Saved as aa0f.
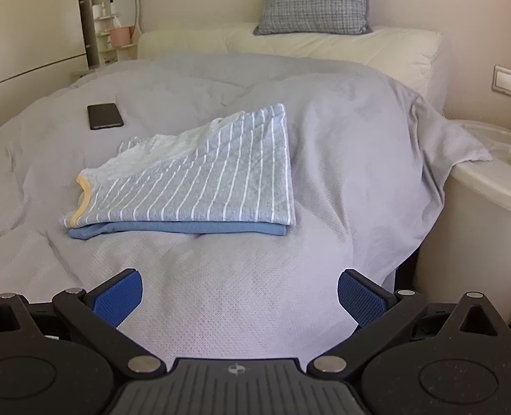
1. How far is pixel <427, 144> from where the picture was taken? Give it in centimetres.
About 55.8cm.
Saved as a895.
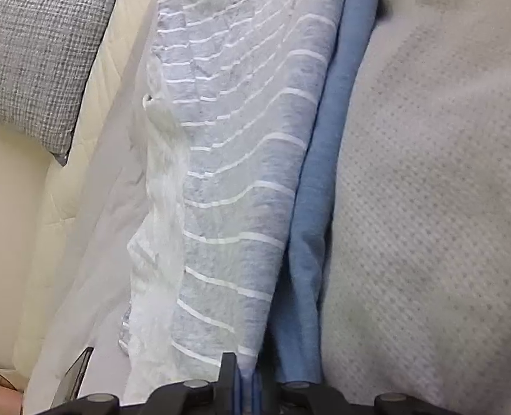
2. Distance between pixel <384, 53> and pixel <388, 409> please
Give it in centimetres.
About 10.7cm apart.
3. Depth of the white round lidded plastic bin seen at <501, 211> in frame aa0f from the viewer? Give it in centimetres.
43.2cm from the camera.
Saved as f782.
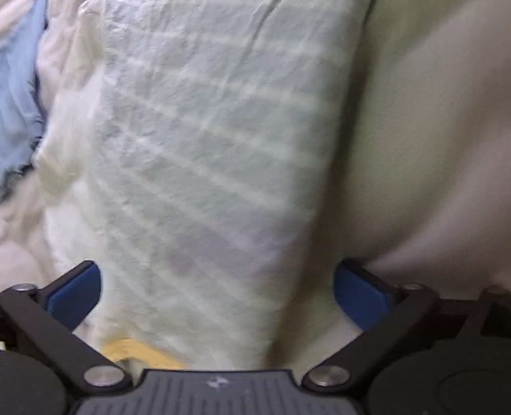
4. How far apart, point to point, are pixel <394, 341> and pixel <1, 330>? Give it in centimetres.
About 9.3cm.
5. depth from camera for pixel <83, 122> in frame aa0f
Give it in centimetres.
61.3cm from the camera.
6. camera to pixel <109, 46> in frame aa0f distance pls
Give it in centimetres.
Its depth is about 186.8cm.
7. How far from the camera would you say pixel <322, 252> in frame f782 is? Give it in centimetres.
The camera is 13.4cm from pixel <322, 252> in frame f782.
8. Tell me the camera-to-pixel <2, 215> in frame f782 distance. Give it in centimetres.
About 41.2cm.
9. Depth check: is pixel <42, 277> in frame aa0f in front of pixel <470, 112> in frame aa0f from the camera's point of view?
yep
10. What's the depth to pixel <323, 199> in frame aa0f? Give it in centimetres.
Roughly 42.0cm.
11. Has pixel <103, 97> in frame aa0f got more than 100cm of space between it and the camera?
nope
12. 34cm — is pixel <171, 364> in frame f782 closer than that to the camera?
yep
